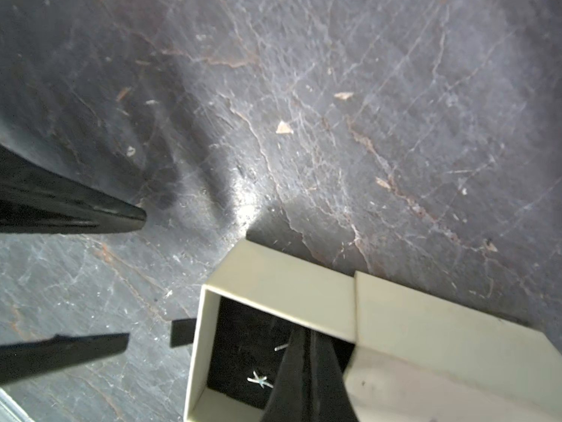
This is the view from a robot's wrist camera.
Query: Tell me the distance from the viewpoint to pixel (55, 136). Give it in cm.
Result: 12.1 cm.
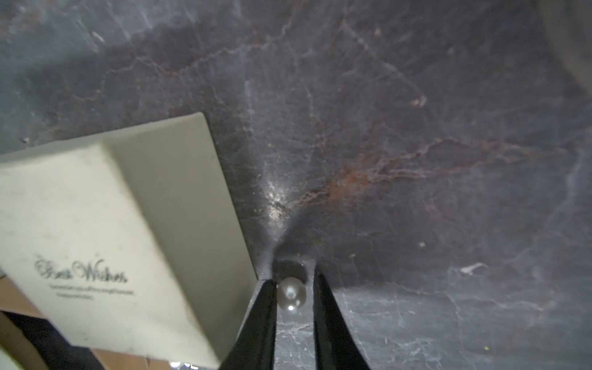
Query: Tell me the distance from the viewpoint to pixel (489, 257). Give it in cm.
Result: 7.4 cm.
